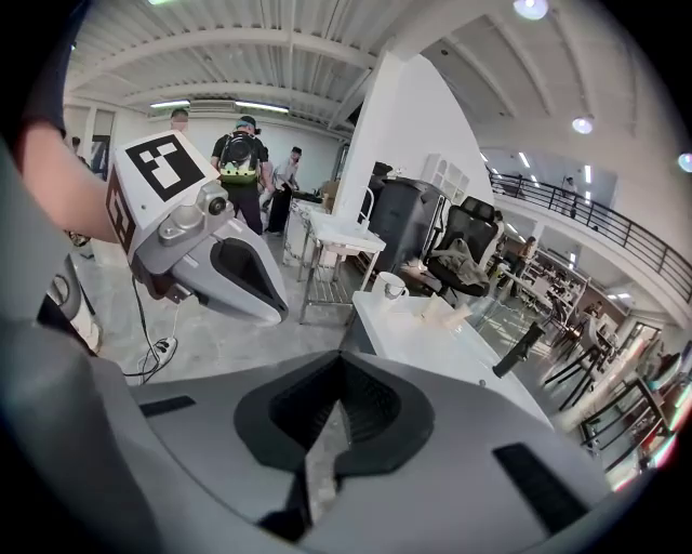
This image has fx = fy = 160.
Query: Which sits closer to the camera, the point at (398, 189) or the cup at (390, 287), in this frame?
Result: The cup at (390, 287).
